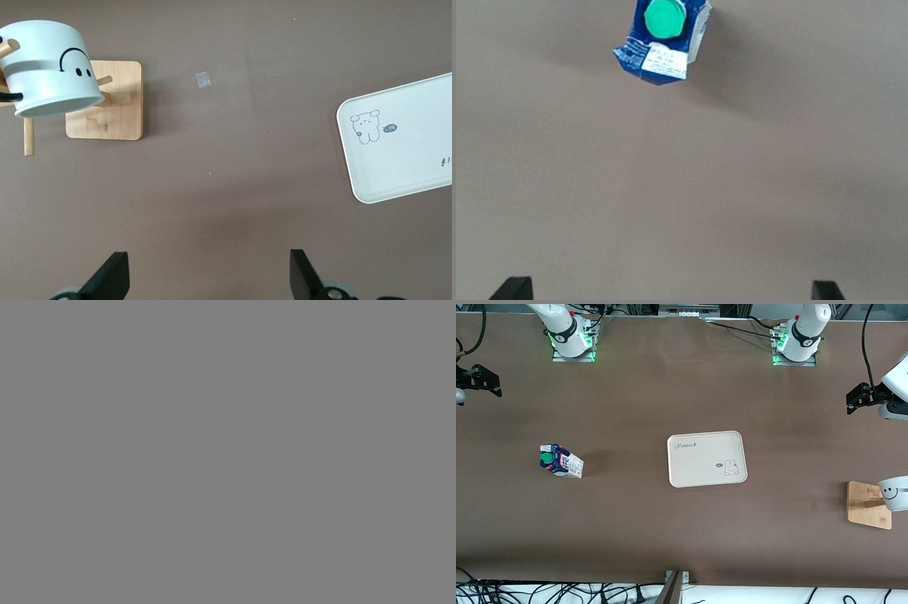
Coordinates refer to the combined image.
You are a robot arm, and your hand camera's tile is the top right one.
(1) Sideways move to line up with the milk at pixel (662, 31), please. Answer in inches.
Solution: Estimate: 0.9 inches to the left.
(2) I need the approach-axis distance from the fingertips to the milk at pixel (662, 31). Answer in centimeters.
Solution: About 22.1 centimeters.
